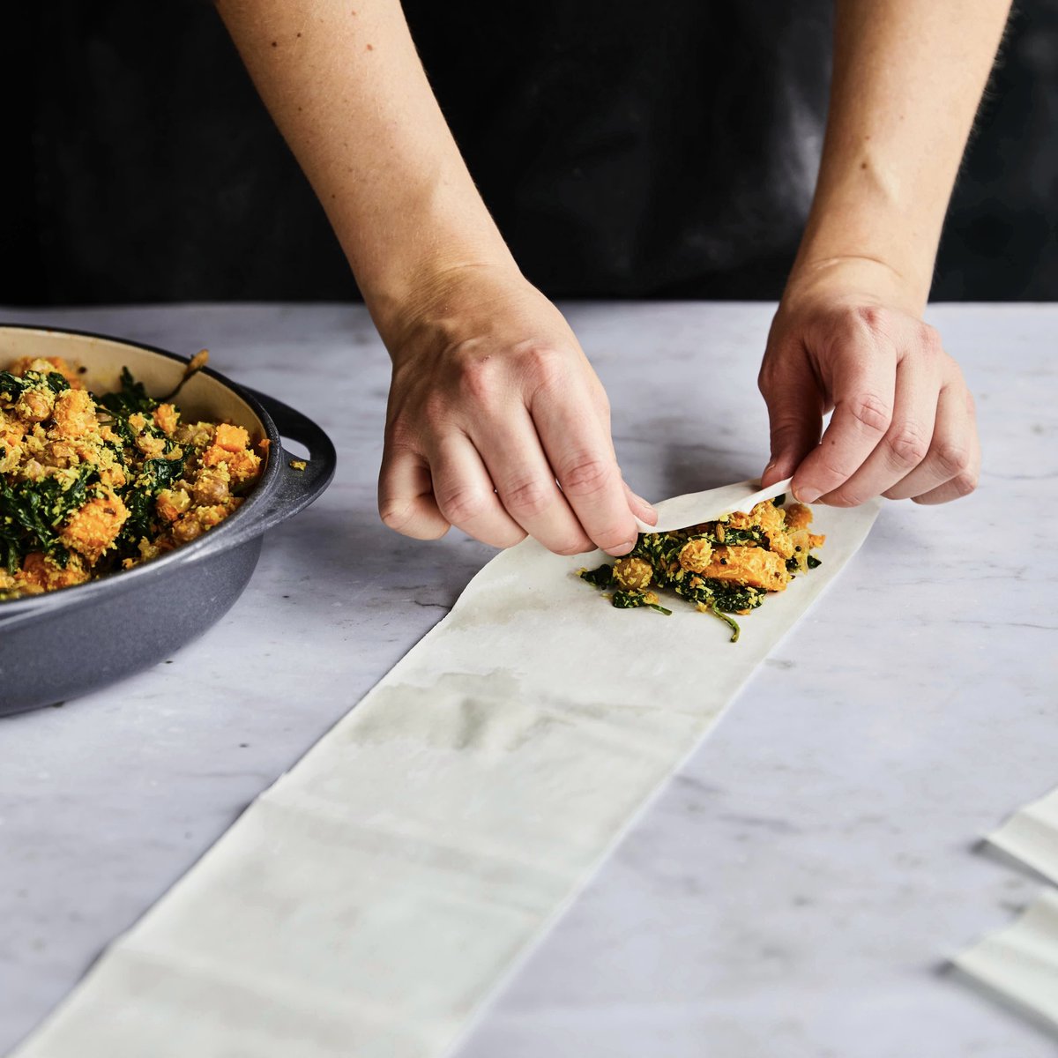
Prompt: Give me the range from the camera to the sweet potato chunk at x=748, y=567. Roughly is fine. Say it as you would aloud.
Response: Seventy-one centimetres

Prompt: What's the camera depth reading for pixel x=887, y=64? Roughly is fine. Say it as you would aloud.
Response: Eighty-one centimetres

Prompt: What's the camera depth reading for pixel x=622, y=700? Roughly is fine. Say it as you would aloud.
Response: Sixty-six centimetres

